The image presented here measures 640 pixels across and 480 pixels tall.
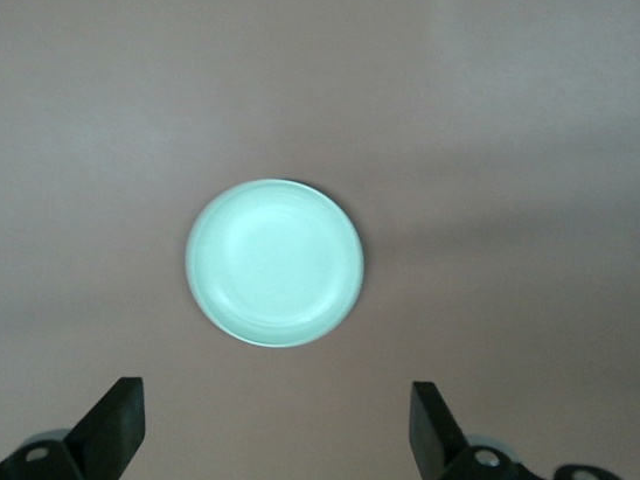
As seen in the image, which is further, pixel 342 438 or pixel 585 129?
pixel 342 438

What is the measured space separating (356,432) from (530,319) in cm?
26.8

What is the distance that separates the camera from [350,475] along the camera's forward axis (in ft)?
2.018

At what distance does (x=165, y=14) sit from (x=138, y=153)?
157mm

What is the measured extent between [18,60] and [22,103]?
47 mm

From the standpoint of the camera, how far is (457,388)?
594 mm

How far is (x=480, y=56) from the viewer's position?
512 mm

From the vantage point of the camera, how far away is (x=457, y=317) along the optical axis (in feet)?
1.883

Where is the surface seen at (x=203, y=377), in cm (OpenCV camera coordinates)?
(-15.0, 17.7, 58.0)

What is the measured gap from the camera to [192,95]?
509 millimetres

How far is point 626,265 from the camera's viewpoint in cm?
56.9

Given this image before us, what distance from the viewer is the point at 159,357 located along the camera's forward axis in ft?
1.876

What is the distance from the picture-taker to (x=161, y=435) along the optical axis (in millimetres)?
594

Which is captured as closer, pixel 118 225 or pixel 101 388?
pixel 118 225

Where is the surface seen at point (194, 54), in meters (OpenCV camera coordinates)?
(-0.141, -0.209, 0.500)

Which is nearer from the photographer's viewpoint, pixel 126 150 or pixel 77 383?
pixel 126 150

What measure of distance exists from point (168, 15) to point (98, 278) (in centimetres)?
31.9
